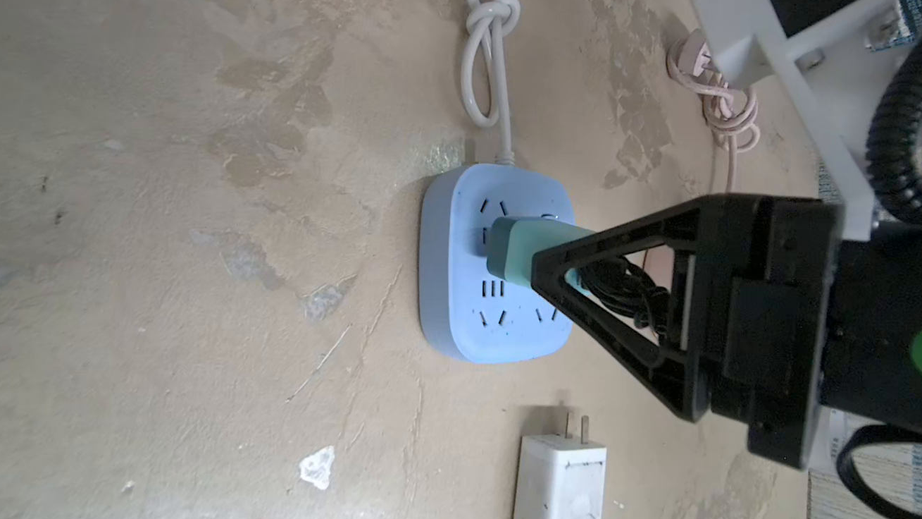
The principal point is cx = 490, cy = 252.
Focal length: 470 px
In cm, what is the displacement from the camera's optical center to the white charger? Use the axes x right, y down, z forward.
(5.5, 14.2, 27.3)
